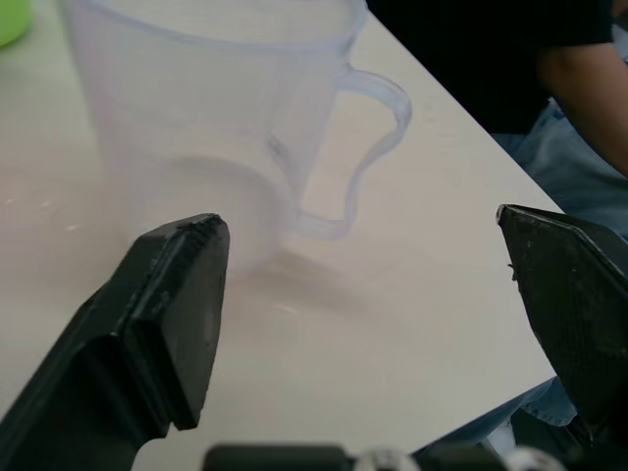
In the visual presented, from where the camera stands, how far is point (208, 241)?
8.1cm

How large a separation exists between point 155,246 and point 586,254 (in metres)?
0.077

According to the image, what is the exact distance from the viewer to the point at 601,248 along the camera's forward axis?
67 millimetres

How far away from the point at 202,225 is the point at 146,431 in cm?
3.9

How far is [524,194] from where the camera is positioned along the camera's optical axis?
0.299m

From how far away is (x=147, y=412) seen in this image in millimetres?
62

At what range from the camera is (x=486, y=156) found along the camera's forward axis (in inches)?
12.43

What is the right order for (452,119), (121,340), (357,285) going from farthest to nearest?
(452,119) > (357,285) > (121,340)

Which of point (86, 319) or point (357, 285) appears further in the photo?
point (357, 285)

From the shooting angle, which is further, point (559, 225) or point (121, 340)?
point (559, 225)

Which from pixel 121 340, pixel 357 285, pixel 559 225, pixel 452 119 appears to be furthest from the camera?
pixel 452 119

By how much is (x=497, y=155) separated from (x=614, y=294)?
0.295 metres

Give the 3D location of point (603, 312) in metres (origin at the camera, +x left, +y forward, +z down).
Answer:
(-0.048, 0.062, 0.013)

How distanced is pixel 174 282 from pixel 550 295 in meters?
0.072

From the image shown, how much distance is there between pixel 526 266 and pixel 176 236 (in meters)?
0.076

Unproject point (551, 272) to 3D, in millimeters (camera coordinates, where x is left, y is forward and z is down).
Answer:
(-48, 76, 8)

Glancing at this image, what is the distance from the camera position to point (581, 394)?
2.68 inches

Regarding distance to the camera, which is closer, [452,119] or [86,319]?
[86,319]

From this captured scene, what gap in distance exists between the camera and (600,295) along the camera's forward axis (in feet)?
0.207

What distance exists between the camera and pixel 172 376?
6.2cm

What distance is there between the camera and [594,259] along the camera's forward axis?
6.5cm

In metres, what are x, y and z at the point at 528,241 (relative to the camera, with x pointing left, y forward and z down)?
(-0.049, 0.086, 0.002)
